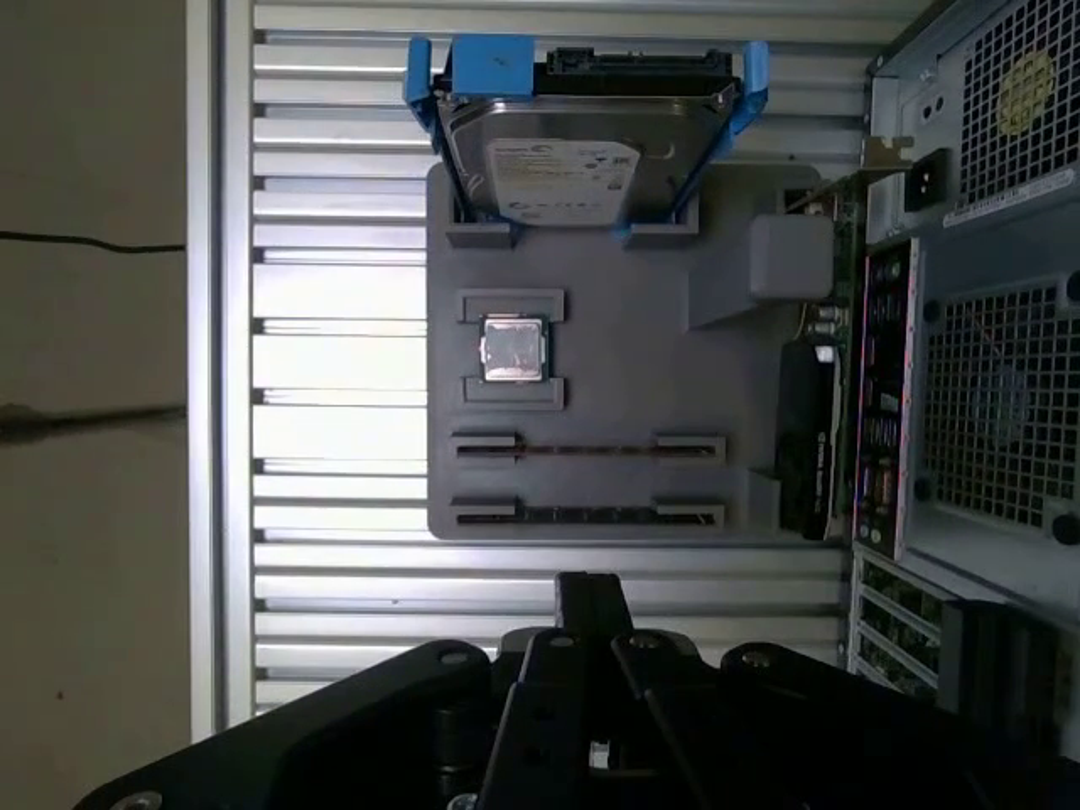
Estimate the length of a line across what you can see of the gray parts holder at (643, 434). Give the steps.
Real size: about 16.3 cm
Edge pixels: (629, 233), (629, 537)
Size in the image = 537 - 233 = 304 px
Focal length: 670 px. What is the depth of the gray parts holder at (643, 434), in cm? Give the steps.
Distance from the camera = focal length * real size / size in the image = 670 * 16.3 / 304 = 35.9 cm
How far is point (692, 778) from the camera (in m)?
0.07
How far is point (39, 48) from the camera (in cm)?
114.1
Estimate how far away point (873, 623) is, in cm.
34.5
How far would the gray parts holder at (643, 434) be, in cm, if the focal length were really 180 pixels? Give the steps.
Distance from the camera = focal length * real size / size in the image = 180 * 16.3 / 304 = 9.7 cm
